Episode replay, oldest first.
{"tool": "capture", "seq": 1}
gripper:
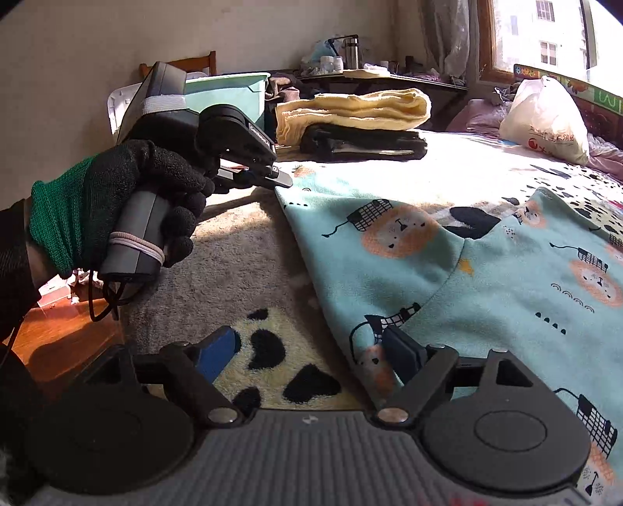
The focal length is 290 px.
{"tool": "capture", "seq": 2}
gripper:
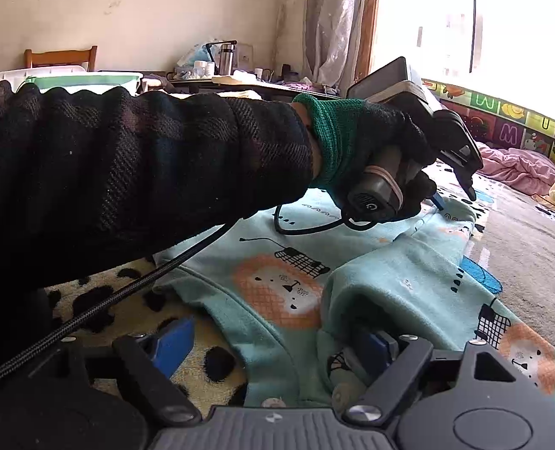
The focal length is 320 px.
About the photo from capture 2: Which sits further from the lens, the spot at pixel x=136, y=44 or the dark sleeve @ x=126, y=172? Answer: The spot at pixel x=136, y=44.
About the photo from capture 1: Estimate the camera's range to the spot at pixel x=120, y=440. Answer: 4.1 cm.
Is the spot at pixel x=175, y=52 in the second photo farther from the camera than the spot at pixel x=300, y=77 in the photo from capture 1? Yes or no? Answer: Yes.
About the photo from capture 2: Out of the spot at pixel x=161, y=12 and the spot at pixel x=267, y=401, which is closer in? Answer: The spot at pixel x=267, y=401.
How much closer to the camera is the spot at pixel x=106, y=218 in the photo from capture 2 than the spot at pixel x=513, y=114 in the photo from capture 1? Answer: 68.8 cm.
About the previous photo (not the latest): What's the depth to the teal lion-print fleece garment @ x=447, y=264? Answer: 19.0 cm.
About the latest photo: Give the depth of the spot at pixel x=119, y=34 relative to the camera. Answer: 135.8 cm.
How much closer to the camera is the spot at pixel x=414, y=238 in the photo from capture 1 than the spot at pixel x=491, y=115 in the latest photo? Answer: 112.2 cm.
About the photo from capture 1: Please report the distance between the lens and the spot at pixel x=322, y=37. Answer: 142.0 cm.
